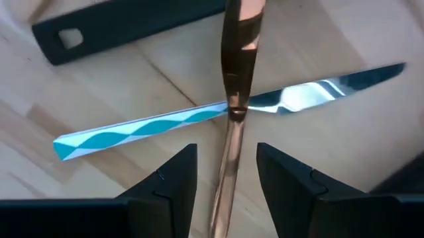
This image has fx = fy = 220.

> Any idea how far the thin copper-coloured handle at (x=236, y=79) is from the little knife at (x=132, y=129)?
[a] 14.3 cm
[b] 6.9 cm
[b]
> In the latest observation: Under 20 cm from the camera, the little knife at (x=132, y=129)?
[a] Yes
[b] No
[a]
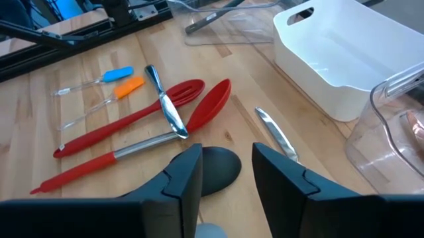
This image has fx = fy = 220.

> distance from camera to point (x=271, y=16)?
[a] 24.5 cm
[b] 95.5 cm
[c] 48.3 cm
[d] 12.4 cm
[c]
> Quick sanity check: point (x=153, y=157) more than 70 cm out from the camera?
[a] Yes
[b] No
[b]
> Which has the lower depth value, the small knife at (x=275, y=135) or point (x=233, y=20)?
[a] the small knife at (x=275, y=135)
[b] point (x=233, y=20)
[a]
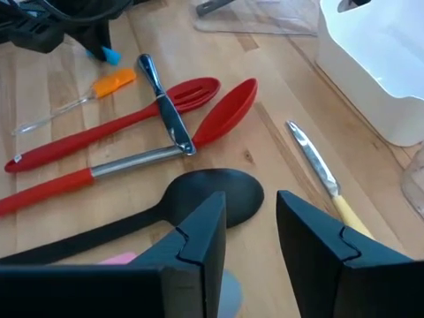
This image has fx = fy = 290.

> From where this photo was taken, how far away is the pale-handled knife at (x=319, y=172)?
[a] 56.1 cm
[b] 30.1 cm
[b]
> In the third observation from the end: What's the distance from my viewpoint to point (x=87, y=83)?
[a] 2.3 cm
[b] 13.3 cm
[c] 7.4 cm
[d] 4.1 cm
[b]
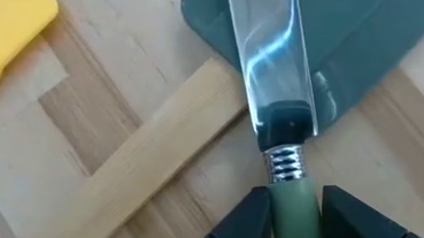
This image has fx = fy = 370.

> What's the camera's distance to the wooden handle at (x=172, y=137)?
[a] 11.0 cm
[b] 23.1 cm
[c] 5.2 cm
[a]
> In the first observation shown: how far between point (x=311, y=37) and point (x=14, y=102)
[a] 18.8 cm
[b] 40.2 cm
[a]
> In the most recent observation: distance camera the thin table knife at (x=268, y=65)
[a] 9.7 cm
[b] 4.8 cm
[a]
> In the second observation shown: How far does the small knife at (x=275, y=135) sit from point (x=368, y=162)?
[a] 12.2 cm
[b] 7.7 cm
[a]
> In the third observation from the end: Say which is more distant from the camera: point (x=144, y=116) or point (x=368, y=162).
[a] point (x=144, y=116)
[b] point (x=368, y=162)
[a]
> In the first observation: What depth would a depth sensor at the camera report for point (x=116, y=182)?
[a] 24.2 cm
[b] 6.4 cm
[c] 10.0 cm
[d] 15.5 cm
[d]
